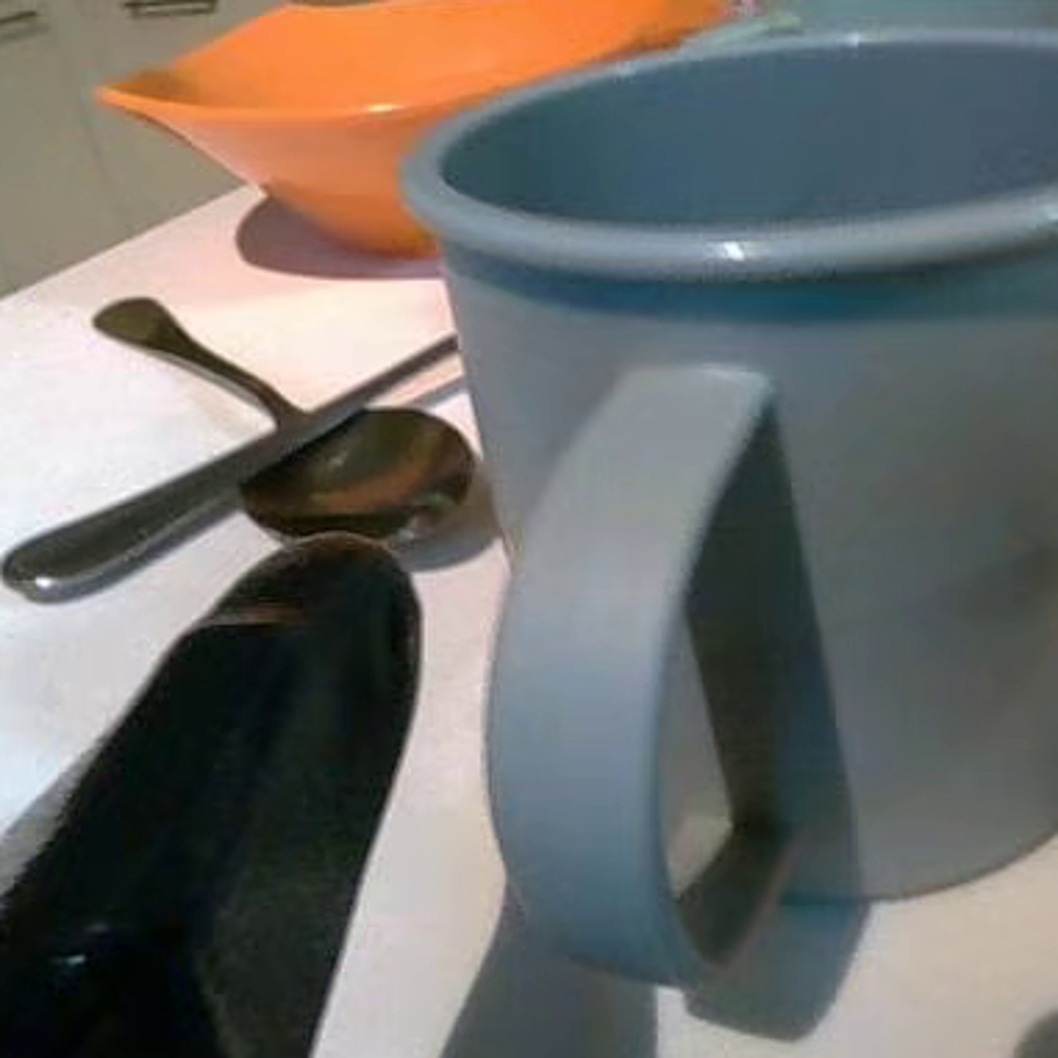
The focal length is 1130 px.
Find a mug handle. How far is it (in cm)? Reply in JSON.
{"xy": [592, 617], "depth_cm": 7.8}
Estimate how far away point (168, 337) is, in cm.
30.1
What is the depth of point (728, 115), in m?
0.147
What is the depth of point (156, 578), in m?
0.202
